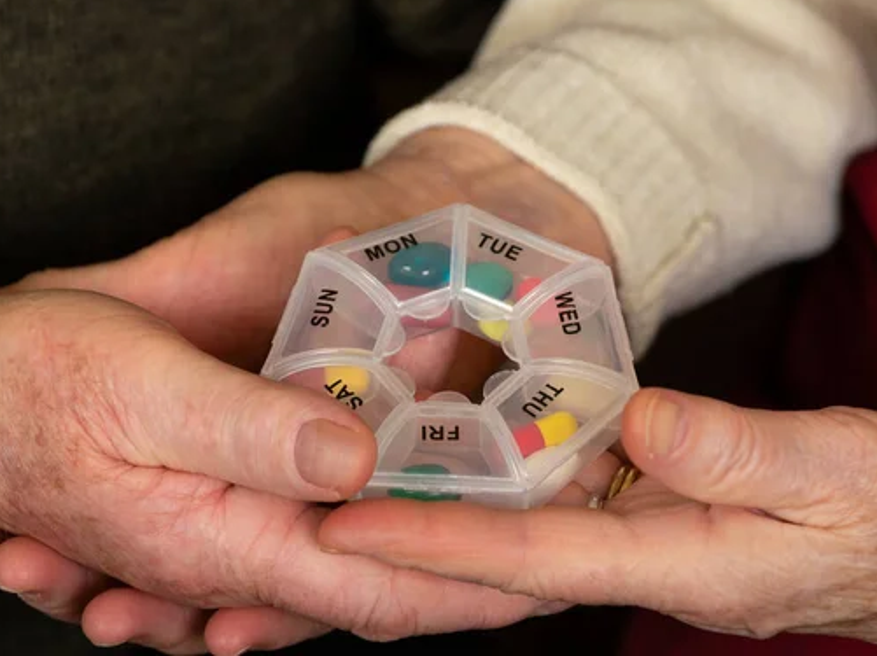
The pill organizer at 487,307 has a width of 3.6in.
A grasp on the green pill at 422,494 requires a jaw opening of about 0.3in.
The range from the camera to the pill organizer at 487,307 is 18.8in.
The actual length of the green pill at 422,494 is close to 0.7in.
